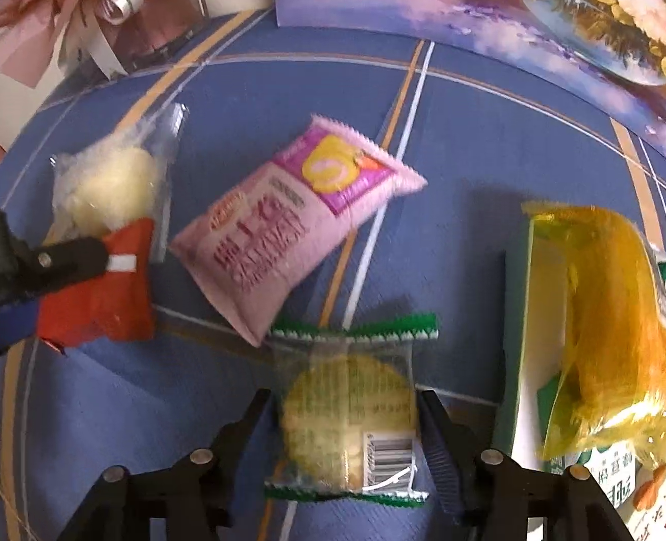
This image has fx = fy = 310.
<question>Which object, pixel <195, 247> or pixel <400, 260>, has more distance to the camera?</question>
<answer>Pixel <400, 260>.</answer>
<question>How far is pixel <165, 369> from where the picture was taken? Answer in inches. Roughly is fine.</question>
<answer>Somewhere near 5 inches.</answer>
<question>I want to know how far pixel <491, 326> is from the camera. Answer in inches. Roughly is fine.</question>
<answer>Approximately 5 inches.</answer>
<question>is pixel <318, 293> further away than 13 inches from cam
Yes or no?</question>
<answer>no</answer>
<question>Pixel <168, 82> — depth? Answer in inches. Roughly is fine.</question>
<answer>It's about 9 inches away.</answer>
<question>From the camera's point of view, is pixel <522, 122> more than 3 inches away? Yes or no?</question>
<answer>yes</answer>
